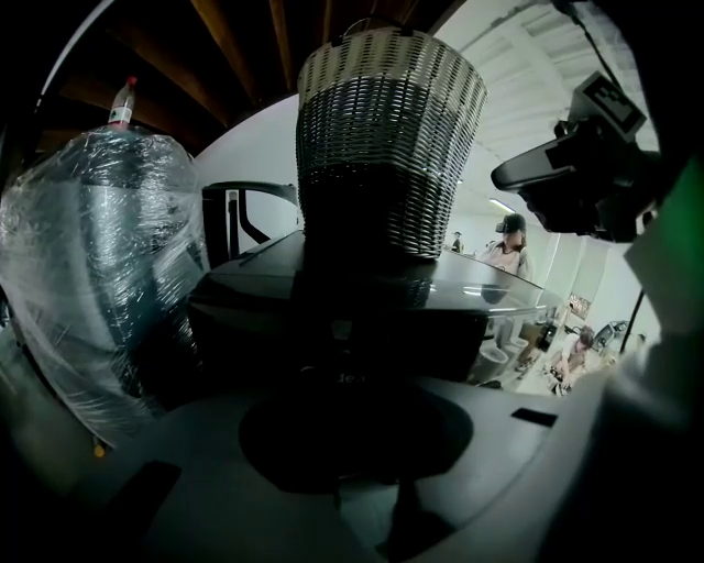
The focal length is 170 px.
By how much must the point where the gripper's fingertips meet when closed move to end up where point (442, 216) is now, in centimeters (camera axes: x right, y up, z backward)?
(16.4, 17.9, -16.8)

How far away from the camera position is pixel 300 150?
10.55 inches

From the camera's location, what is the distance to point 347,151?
217 millimetres

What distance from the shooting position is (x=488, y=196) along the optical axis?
3550mm

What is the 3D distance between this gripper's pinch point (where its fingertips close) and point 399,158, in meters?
0.270

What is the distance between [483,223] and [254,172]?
6.269 m

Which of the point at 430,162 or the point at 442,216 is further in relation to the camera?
the point at 442,216

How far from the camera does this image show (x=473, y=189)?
3.501m

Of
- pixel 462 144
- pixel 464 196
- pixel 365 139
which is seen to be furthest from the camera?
pixel 464 196

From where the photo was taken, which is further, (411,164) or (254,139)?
(254,139)

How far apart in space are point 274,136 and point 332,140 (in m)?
1.369

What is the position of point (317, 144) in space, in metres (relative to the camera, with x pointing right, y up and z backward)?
(-0.058, 0.237, -0.234)

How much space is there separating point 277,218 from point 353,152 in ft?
2.651

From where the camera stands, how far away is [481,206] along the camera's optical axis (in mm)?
4272

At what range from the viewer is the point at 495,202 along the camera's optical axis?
371.1 cm

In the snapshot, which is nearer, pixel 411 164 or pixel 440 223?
pixel 411 164

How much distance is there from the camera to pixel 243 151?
3.308ft

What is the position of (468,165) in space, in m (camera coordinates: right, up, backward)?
(2.374, 2.383, -2.549)

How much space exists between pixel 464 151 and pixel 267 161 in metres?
1.428

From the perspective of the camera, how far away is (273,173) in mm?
1136

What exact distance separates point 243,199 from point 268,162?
63.6cm

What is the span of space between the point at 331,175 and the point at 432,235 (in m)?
0.201

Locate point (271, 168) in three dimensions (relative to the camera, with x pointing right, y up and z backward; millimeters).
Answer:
(-651, 925, -1119)

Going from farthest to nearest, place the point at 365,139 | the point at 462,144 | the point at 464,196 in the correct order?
1. the point at 464,196
2. the point at 462,144
3. the point at 365,139

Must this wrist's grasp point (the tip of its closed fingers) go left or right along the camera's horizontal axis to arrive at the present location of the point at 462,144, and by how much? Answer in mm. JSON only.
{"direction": "right", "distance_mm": 210}

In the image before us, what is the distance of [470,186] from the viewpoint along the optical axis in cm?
340.6
